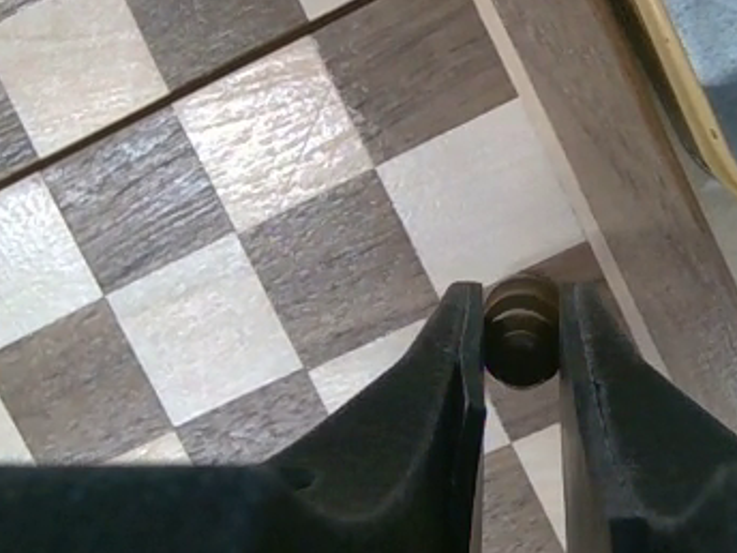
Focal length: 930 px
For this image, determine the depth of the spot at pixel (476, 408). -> 9.8 cm
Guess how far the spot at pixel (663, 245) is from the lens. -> 16.8 cm
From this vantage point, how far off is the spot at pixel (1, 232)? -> 20.0 cm
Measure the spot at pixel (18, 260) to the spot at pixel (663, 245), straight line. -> 12.7 cm
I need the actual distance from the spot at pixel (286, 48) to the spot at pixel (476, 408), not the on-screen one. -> 10.2 cm
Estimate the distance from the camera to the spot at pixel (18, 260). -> 20.0 cm
